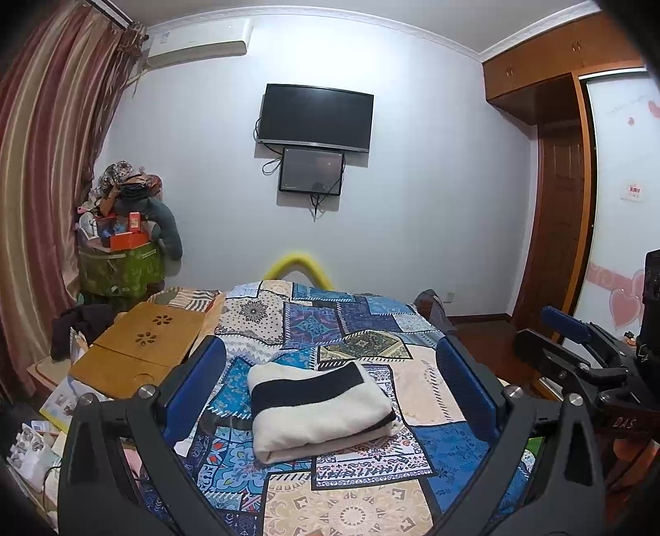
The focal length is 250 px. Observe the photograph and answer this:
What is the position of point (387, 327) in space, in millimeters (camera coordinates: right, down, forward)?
(202, 216, 863)

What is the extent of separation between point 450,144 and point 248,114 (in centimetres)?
150.4

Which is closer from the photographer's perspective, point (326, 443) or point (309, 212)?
point (326, 443)

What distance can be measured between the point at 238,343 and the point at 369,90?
5.817 feet

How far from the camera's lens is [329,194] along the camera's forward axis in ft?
5.21

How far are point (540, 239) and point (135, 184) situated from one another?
3277 millimetres

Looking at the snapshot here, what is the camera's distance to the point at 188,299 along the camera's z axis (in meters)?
0.99

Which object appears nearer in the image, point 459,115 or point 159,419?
point 159,419

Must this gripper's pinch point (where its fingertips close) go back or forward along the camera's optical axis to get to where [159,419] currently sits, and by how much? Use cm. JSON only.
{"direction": "back", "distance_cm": 7.0}

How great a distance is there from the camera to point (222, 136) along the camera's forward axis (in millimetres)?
1456

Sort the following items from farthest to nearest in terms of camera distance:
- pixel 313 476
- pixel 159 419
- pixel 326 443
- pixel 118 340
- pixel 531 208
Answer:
1. pixel 531 208
2. pixel 118 340
3. pixel 326 443
4. pixel 313 476
5. pixel 159 419

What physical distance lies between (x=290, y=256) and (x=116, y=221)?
4.164ft

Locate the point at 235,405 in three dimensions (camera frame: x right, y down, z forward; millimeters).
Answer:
(-194, 283, 435)

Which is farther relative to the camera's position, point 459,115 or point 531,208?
point 531,208

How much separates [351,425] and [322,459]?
75 millimetres

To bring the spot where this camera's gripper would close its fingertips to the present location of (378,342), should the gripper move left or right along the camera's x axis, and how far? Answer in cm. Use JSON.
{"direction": "right", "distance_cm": 13.0}

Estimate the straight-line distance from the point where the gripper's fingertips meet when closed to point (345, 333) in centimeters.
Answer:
67.7

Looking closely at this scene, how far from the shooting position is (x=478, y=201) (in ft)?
5.93

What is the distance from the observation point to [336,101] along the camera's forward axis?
1430 millimetres

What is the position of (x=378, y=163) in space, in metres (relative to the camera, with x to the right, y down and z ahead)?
(0.335, -0.712, 1.642)

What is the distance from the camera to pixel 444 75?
1.48 metres

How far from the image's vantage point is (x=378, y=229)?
1765 mm

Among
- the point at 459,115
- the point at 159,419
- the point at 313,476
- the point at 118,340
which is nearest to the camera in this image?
the point at 159,419

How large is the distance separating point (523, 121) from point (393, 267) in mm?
2036

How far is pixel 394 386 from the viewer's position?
1.581 ft

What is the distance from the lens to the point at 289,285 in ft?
3.49

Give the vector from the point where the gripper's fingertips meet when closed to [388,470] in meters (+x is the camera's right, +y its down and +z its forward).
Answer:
(0.081, 0.249, 0.130)
